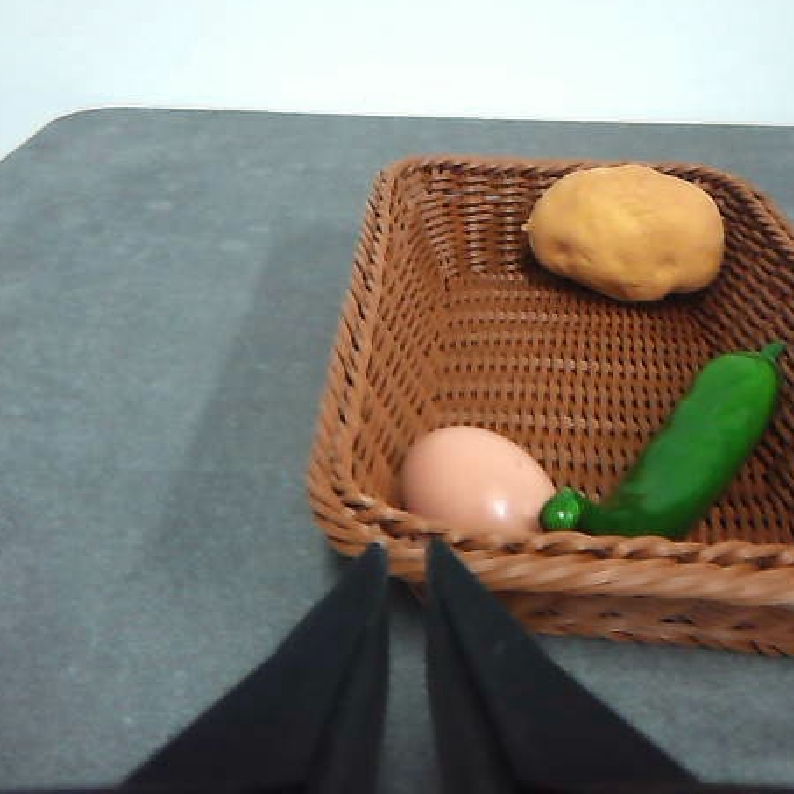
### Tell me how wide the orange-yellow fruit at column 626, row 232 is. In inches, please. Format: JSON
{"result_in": 2.6}

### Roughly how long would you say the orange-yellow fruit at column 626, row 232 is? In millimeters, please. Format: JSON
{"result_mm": 94}

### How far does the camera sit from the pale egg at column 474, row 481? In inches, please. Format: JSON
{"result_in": 9.6}

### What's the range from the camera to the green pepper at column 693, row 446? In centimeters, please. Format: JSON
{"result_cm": 27.3}

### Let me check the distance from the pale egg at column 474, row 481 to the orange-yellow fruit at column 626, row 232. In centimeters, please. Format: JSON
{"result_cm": 18.1}

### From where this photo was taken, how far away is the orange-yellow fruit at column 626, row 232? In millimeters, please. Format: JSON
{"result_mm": 371}

